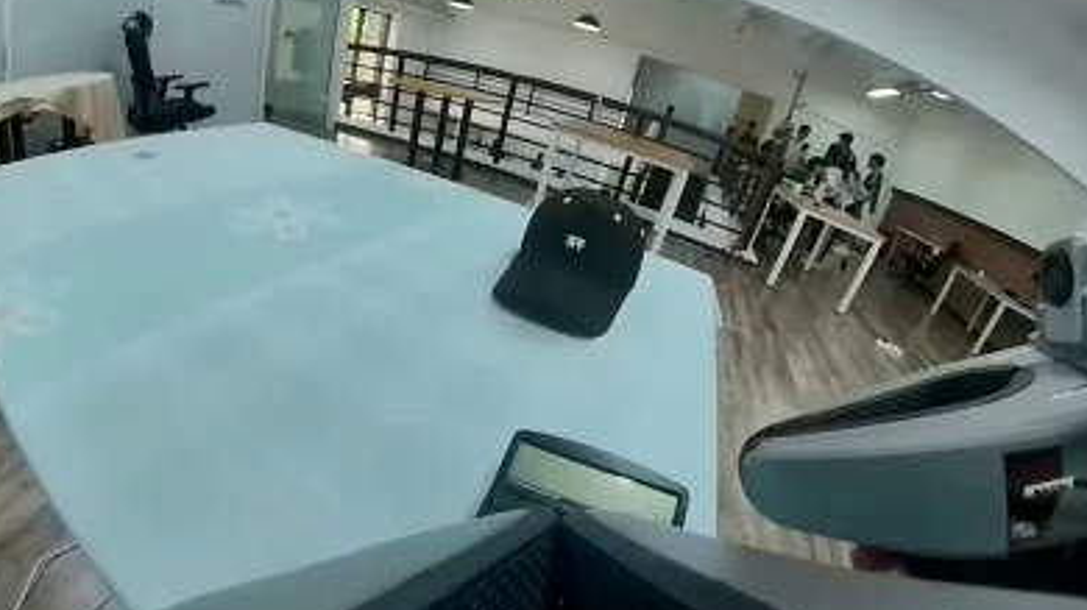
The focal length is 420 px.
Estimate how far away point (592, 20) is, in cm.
436.6
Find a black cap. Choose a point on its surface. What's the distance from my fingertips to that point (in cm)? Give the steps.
Where the fingertips would meet: pixel (587, 500), depth: about 11.0 cm
Black cap: pixel (569, 263), depth: about 50.8 cm
Forward = object depth - fingertip depth = 50.8 - 11.0 = 39.8 cm
Right of the fingertips: about 0.6 cm
Down from the fingertips: about -10.7 cm
Distance = sqrt(forward^2 + right^2 + down^2) = sqrt(39.8^2 + 0.6^2 + (-10.7)^2) = 41.2 cm
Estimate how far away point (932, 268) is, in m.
4.99
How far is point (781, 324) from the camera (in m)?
2.60
